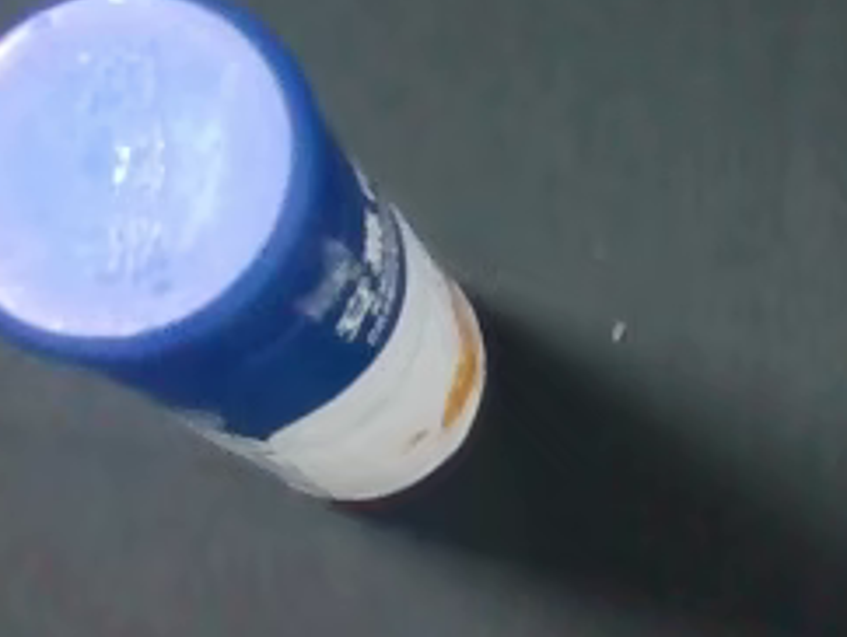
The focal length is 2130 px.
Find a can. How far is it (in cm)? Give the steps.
Position in the image: (148, 204)
Endpoints: (143, 393), (304, 83)
Size in pixels = √((304 - 143)² + (393 - 83)²) = 349 px
Actual size ≈ 4.6 cm
Depth = focal length × actual size / size in pixels = 2130 × 4.6 / 349 = 28.1 cm
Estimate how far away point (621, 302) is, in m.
0.45
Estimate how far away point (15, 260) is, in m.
0.27
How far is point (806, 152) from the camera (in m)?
0.46
